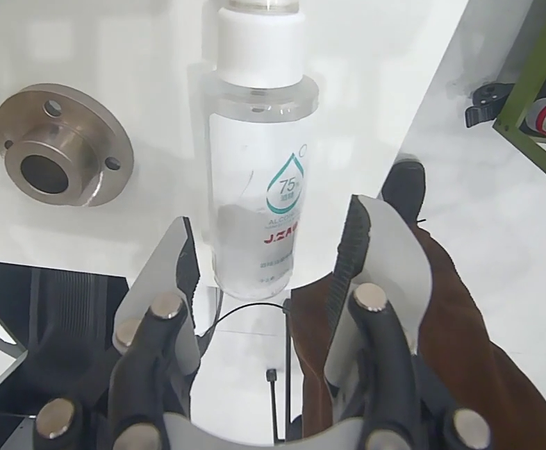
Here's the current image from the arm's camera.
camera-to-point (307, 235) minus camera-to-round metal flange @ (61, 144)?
5.7 centimetres
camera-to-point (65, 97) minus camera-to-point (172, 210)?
-4.4 centimetres
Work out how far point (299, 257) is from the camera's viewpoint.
19.1 centimetres
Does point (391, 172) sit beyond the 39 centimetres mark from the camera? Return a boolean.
True
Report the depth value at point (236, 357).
141.7 centimetres
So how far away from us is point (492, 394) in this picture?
46.3 centimetres
